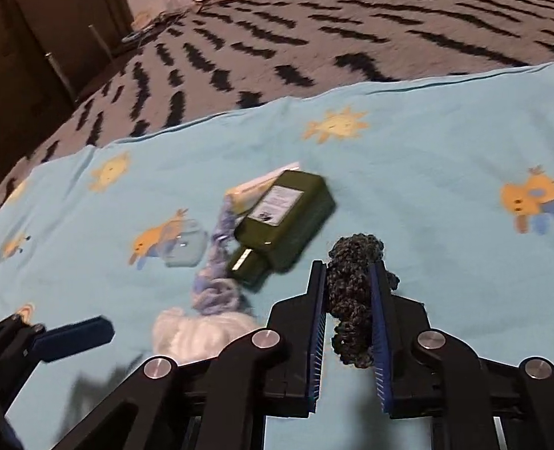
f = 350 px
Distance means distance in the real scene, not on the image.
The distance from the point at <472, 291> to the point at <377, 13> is 568 millimetres.
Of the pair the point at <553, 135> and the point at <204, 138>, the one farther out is the point at <204, 138>.
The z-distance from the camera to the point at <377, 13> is 534 millimetres.
